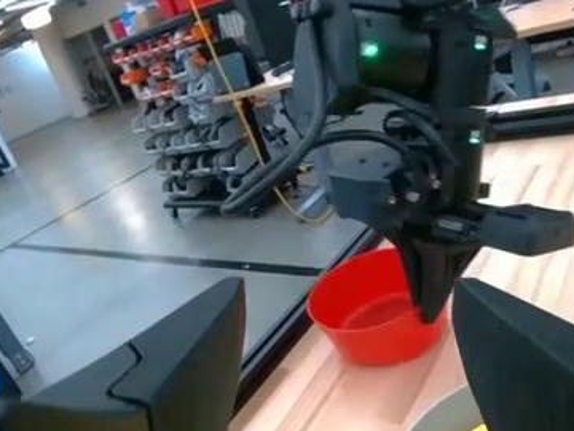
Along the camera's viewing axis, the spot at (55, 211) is 458.0 centimeters out.
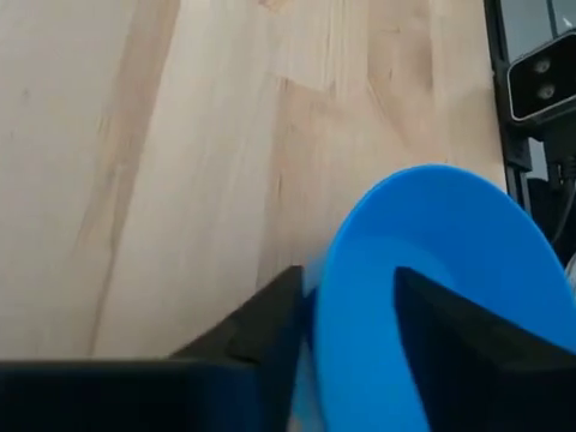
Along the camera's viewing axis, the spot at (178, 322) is 12.1 centimeters out.
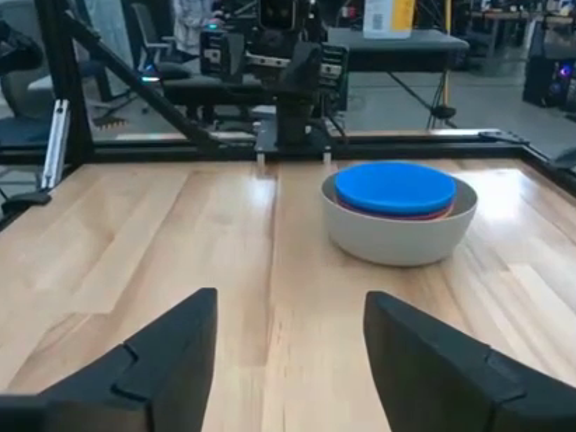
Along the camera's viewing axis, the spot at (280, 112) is 73.8 centimeters out.
